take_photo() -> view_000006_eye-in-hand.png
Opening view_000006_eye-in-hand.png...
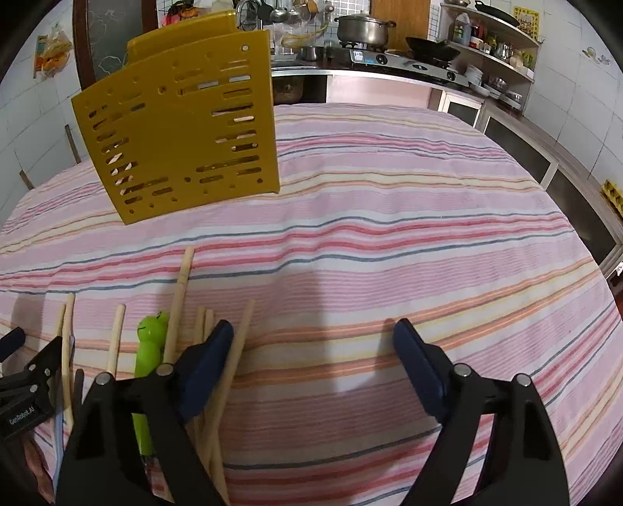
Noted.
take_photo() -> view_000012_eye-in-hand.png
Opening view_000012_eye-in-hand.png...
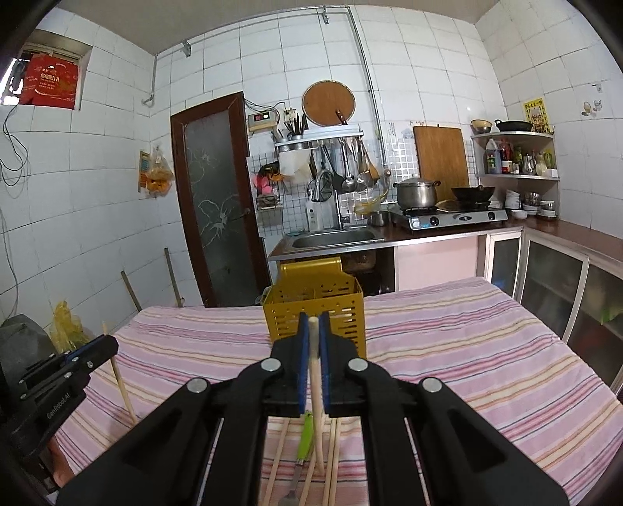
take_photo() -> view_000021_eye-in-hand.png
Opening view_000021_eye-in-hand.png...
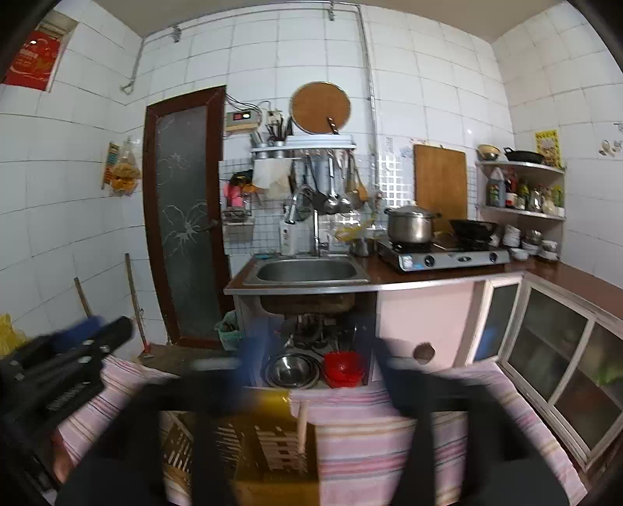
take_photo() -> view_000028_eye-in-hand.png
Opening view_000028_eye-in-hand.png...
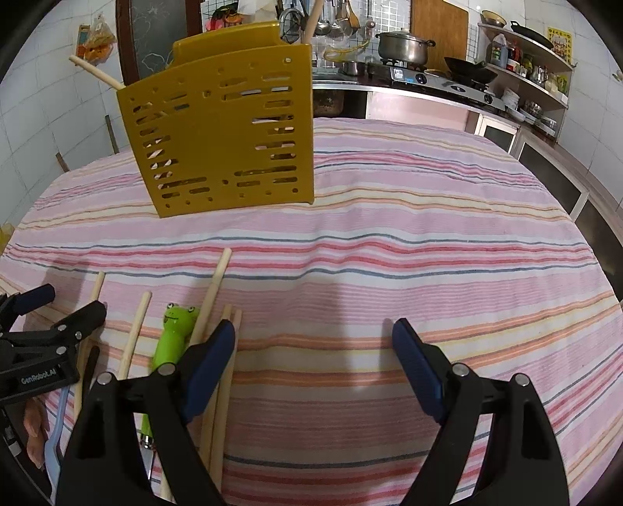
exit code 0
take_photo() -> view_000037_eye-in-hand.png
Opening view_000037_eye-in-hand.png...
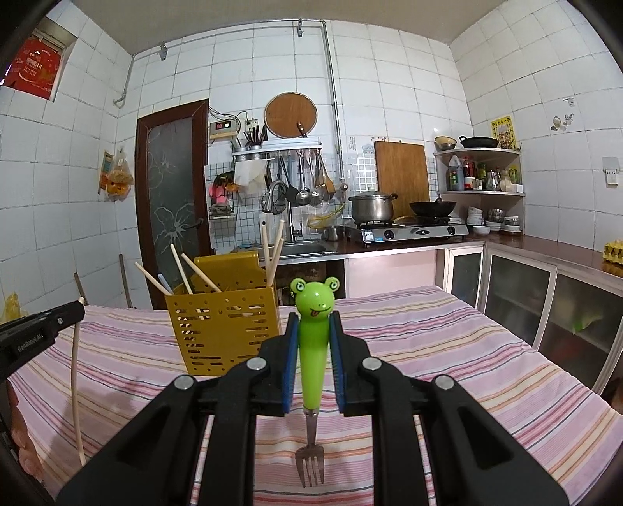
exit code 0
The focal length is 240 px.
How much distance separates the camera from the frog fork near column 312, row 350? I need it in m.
0.109
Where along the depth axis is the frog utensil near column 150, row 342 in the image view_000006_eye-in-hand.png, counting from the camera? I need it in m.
0.100
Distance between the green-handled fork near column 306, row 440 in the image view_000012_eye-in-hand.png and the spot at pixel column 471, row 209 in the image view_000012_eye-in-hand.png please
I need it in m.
1.468
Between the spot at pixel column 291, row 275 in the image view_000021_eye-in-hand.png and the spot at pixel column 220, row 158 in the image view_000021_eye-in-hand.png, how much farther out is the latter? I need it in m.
0.252
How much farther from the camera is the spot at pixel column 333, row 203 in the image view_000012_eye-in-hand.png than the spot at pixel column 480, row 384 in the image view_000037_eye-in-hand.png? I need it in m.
1.365
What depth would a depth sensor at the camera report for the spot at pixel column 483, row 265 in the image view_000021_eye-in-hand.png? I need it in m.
0.998
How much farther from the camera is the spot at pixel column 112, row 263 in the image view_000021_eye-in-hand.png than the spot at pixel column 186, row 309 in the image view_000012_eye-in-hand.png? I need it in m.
0.643
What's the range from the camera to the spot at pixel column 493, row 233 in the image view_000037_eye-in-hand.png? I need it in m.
1.438
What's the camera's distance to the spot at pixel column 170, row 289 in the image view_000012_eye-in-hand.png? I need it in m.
1.803
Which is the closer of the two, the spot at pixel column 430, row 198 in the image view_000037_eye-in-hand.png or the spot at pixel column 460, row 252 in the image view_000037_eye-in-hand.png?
spot at pixel column 460, row 252 in the image view_000037_eye-in-hand.png
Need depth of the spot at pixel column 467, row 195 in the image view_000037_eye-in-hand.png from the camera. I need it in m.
1.673
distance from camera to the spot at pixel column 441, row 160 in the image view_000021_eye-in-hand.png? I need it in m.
1.349
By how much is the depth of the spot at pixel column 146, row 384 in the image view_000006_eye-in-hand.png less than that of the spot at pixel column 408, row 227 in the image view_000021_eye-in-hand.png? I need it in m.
1.001
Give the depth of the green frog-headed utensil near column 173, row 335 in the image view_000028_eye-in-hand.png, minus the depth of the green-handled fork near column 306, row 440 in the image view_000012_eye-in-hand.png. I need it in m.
-0.119
